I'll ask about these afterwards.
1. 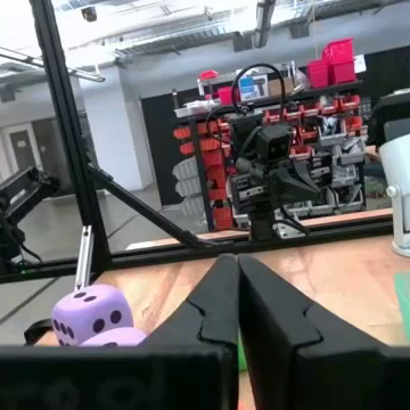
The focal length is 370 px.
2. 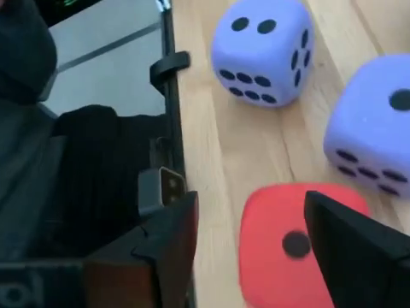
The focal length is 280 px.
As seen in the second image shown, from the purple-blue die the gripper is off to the left.
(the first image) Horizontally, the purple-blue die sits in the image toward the left.
